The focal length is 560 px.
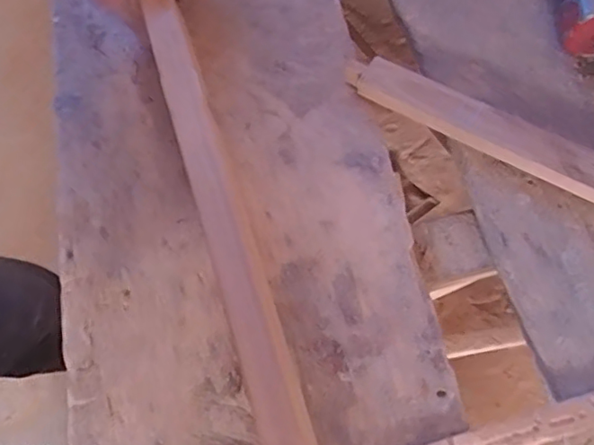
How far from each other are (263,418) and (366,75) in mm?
328

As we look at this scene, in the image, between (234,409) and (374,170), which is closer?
(234,409)

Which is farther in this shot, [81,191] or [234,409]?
[81,191]

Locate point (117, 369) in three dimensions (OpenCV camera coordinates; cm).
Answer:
(-14.3, 11.7, 47.9)

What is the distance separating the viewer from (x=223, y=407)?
18.10 inches

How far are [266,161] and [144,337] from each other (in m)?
0.19

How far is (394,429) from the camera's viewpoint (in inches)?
17.18

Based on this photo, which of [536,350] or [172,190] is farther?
[172,190]

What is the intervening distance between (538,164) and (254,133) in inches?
10.52

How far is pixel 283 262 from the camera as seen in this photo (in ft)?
1.64

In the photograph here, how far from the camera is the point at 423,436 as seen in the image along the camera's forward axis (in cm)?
43.1

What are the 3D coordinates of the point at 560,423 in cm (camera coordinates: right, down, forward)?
(20.1, 15.4, 41.7)

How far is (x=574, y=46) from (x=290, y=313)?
396 mm

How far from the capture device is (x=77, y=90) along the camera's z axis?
23.13 inches

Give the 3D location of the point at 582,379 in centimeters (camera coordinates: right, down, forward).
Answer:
(23.1, 12.7, 43.6)

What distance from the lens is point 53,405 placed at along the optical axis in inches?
47.05

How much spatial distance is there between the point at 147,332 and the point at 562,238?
364mm

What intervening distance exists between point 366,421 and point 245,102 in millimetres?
317

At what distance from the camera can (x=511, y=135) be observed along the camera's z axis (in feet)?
1.62

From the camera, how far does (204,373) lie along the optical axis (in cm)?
46.9

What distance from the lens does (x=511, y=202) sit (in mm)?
493
